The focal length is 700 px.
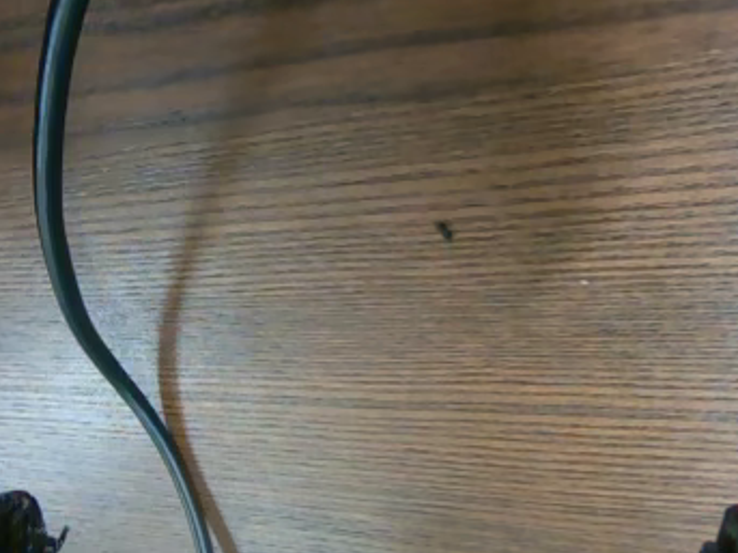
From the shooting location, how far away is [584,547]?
0.519 feet

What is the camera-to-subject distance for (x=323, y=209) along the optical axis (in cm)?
14.5

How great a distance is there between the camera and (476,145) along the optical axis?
128mm

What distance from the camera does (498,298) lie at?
140 millimetres

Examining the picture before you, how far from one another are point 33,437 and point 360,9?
6.46 inches

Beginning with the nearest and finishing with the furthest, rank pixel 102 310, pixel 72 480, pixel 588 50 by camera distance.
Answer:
pixel 588 50 → pixel 102 310 → pixel 72 480

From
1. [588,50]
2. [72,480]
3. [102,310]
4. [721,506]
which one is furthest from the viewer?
[72,480]

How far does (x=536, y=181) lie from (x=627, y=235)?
0.019 meters

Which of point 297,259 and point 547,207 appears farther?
point 297,259

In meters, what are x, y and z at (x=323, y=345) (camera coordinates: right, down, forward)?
(-0.010, 0.016, 0.160)

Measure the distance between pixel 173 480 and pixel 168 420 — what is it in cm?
2.2

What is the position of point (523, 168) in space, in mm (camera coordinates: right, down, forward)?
(28, -20, 127)

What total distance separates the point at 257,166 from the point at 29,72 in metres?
0.058

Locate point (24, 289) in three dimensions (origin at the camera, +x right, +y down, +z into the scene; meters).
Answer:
(-0.091, 0.003, 0.187)

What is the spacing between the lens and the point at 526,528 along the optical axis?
16.1 cm

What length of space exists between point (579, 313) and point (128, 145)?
103 millimetres

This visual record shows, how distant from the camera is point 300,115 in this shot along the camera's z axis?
138 mm

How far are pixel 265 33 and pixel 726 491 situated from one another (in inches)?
5.09

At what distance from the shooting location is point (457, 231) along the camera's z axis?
13.7 cm

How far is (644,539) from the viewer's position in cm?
15.1

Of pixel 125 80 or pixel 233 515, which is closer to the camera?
pixel 125 80

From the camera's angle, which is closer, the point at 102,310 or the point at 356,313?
the point at 356,313

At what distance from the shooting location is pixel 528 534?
6.38 inches
